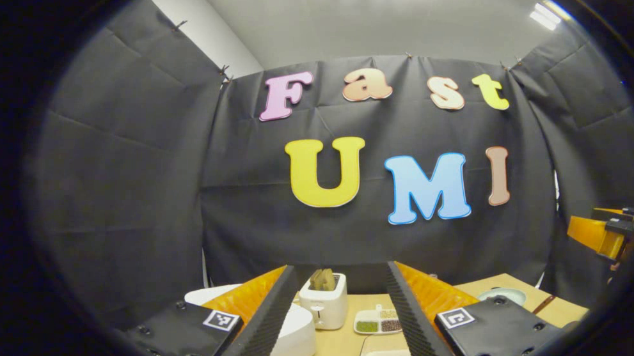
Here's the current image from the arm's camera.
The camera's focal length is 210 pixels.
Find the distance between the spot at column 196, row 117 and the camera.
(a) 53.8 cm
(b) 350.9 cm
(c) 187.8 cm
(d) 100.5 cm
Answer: d
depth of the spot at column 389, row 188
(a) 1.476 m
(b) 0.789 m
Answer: b
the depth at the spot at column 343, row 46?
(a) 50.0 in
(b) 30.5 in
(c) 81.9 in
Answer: c
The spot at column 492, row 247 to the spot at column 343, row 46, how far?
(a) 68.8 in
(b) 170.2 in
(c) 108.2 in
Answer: c
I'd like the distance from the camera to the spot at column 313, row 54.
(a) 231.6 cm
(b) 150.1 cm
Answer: a
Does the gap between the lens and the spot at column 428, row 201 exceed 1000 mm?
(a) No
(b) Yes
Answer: a
